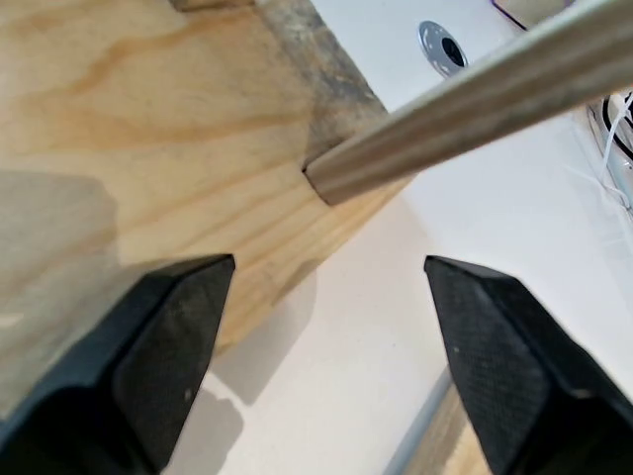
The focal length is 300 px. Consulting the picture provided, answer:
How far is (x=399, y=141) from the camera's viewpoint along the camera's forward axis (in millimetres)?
87

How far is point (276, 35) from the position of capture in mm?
132

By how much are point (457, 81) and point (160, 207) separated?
0.284 ft

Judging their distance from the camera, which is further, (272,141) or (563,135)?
(563,135)

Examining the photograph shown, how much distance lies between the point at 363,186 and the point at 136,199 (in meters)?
0.071

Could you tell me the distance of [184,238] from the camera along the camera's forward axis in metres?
0.091

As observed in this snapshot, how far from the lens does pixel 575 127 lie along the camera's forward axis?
0.382 meters

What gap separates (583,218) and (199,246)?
370 millimetres

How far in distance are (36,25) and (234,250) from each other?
85mm

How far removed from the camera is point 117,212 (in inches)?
3.25

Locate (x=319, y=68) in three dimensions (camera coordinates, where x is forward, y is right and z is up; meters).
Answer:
(0.139, -0.001, 0.085)

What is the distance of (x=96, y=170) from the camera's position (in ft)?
0.271

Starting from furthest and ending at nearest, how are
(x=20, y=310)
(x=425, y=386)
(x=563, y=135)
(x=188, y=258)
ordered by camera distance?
(x=563, y=135), (x=425, y=386), (x=188, y=258), (x=20, y=310)

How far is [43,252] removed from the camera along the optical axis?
0.070m

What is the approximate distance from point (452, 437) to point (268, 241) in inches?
4.15

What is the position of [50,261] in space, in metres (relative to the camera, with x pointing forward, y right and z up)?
(0.071, -0.064, -0.002)

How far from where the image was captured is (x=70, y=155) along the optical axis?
0.080 m

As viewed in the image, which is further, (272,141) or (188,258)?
(272,141)

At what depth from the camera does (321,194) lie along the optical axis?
4.61 inches

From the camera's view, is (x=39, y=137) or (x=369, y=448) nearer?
(x=39, y=137)

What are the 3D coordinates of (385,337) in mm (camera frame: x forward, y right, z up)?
(143, 30, -41)

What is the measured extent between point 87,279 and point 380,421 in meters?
0.118

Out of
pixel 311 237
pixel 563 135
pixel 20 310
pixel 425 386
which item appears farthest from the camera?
pixel 563 135
